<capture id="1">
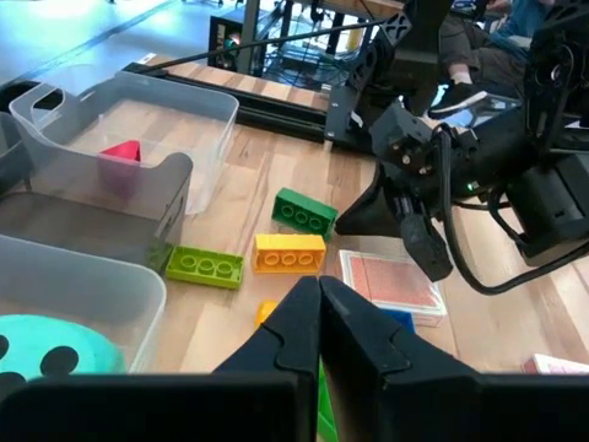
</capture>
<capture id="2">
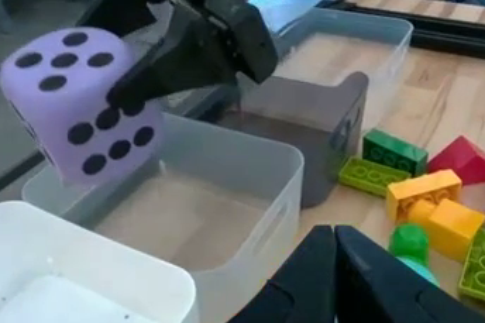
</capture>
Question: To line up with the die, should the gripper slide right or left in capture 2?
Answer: left

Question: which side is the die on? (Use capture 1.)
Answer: left

